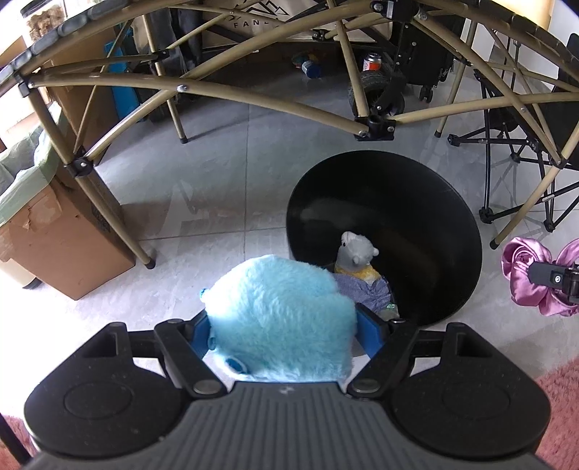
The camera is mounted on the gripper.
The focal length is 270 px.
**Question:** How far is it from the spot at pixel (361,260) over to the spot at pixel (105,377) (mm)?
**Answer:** Looks like 413 mm.

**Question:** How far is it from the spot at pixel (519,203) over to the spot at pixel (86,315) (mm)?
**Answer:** Looks like 1249 mm.

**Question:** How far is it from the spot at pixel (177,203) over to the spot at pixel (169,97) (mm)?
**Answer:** Looks like 437 mm.

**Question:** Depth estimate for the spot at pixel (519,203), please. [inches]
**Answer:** Roughly 24.4 in.

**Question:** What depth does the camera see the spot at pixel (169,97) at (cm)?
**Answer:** Somewhere near 23.4 cm.

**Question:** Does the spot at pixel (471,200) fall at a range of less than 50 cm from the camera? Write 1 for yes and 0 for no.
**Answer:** 0

